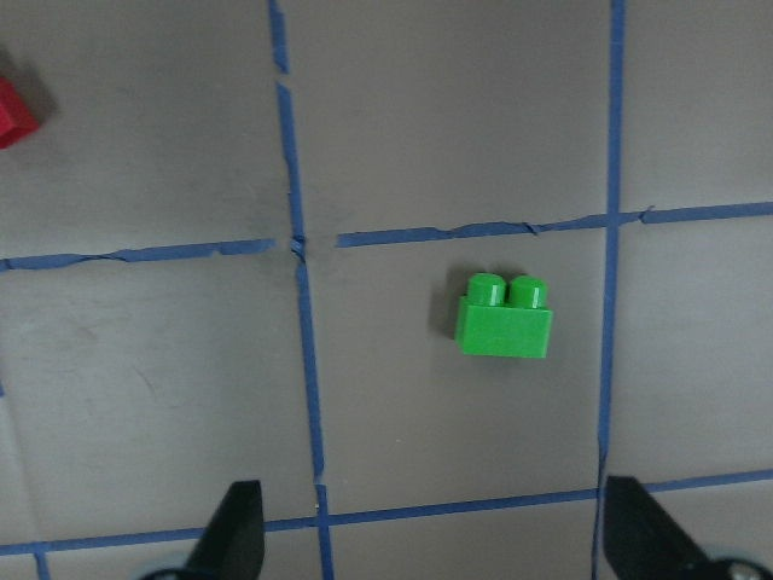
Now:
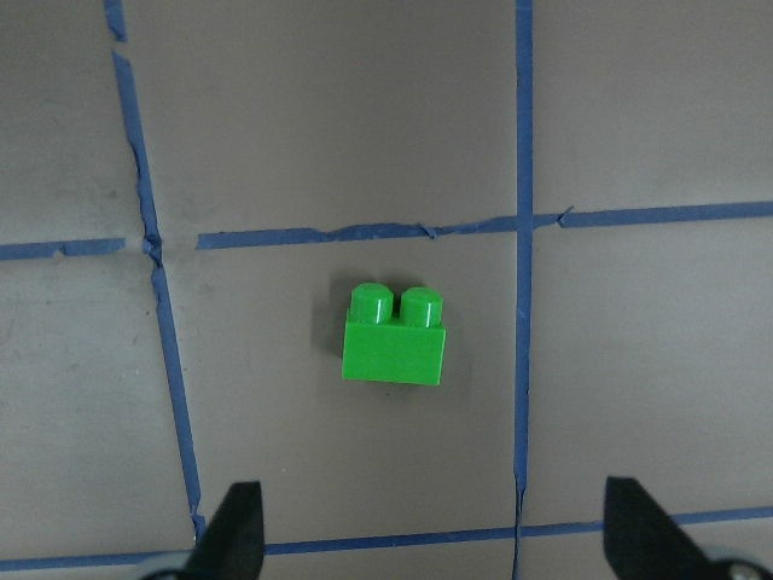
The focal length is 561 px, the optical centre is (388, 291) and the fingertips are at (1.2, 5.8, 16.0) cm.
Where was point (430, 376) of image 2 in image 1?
[538, 350]
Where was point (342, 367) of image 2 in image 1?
[462, 344]
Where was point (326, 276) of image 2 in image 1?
[444, 268]
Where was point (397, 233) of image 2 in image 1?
[506, 231]
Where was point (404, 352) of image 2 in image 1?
[516, 330]
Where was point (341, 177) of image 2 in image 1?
[460, 183]
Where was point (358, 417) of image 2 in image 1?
[465, 390]
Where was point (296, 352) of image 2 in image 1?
[415, 334]
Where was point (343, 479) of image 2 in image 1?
[450, 447]
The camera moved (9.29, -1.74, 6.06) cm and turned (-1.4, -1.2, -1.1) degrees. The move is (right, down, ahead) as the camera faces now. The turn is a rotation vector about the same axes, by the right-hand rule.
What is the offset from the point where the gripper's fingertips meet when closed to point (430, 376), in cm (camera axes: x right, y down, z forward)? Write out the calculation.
In image 1: (538, 350)
Lens distortion: small
Corrected for the turn = (538, 350) rotated by (1.4, 1.2, 1.1) degrees = (549, 339)
Shift in x = 549 - 430 = 119 px
Pixels from centre = 549 - 388 = 161 px
Depth = (focal length * move right - pixels from centre * move ahead) / shift = (561 * 9.29 - 161 * 6.06) / 119 = (5211.69 - 975.66) / 119 = 4236.03 / 119 = 35.6 cm
Right of the camera = (x - centre x) * depth / focal length = (430 - 388) * 35.6 / 561 = 2.7 cm
Down from the camera = (y - centre y) * depth / focal length = (376 - 291) * 35.6 / 561 = 5.4 cm
Offset = (right, down, depth) - fingertips = (2.7, 5.4, 35.6) - (1.2, 5.8, 16.0) = (1.5, -0.4, 19.6) cm
Is that point where the fingertips would close? no
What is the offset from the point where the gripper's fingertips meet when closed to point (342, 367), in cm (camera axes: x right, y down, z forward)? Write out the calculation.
In image 1: (462, 344)
Lens distortion: small
Corrected for the turn = (462, 344) rotated by (1.4, 1.2, 1.1) degrees = (473, 332)
Shift in x = 473 - 342 = 131 px
Pixels from centre = 473 - 388 = 85 px
Depth = (focal length * move right - pixels from centre * move ahead) / shift = (561 * 9.29 - 85 * 6.06) / 131 = (5211.69 - 515.1) / 131 = 4696.59 / 131 = 35.9 cm
Right of the camera = (x - centre x) * depth / focal length = (342 - 388) * 35.9 / 561 = -2.9 cm
Down from the camera = (y - centre y) * depth / focal length = (367 - 291) * 35.9 / 561 = 4.9 cm
Offset = (right, down, depth) - fingertips = (-2.9, 4.9, 35.9) - (1.2, 5.8, 16.0) = (-4.1, -0.9, 19.9) cm
Is that point where the fingertips would close? no
